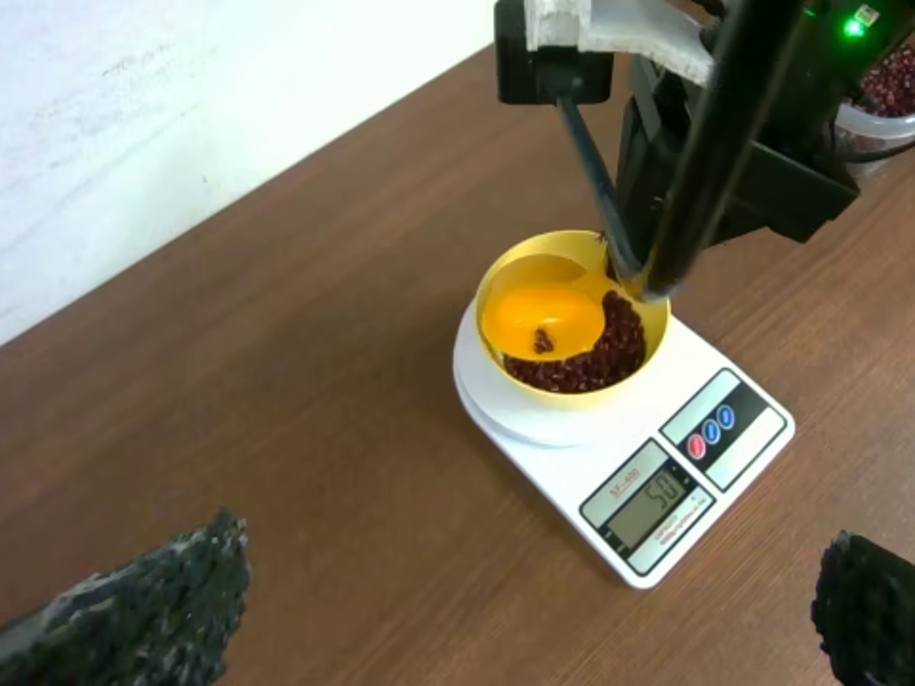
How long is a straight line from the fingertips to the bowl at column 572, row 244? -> 0.329 m
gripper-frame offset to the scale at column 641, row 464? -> right 0.062 m, then down 0.167 m, then forward 0.247 m
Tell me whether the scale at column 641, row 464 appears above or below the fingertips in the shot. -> above
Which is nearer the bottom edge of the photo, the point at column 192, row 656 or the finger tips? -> the point at column 192, row 656
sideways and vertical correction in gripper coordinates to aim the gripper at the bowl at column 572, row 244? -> right 0.019 m, then down 0.049 m
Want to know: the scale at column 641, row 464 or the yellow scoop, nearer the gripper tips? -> the yellow scoop
